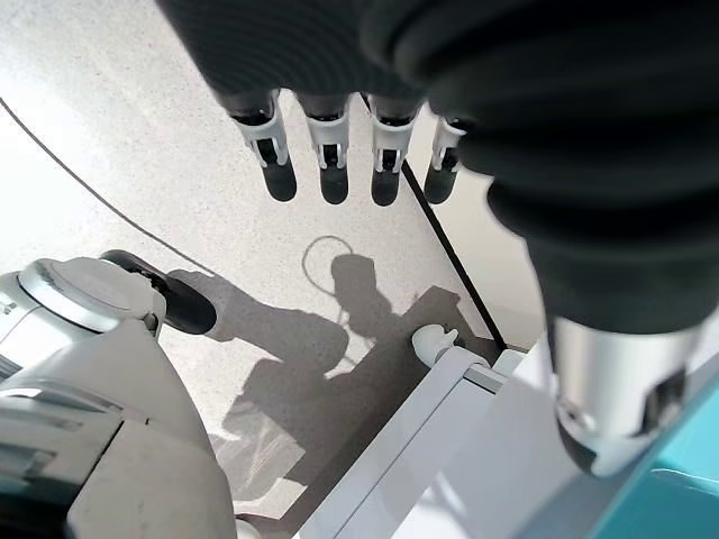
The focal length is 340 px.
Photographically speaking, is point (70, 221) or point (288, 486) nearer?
point (70, 221)

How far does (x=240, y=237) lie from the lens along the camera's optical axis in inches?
25.70

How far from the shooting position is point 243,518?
726mm

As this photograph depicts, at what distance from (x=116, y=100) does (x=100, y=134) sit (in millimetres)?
59

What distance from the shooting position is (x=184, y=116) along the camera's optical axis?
589 millimetres

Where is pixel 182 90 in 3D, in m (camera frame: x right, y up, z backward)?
(-0.288, 0.345, -0.584)

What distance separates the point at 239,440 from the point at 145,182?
51.4 centimetres

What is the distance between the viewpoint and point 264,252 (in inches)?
26.59

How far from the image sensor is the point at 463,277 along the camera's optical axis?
87.2 cm

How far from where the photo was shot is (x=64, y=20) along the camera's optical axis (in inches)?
20.18

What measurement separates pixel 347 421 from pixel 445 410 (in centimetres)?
25.5

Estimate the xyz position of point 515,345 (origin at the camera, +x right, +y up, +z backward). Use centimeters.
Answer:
(40.4, -12.2, -87.1)

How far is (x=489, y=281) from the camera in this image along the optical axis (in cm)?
78.8

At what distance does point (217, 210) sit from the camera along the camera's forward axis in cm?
62.9

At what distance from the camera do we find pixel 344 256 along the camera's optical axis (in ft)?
2.450

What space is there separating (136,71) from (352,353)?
63.8 centimetres

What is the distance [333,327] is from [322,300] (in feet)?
0.214

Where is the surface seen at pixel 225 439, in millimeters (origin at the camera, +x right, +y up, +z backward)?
(-260, -287, -697)

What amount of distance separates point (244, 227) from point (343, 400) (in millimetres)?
432
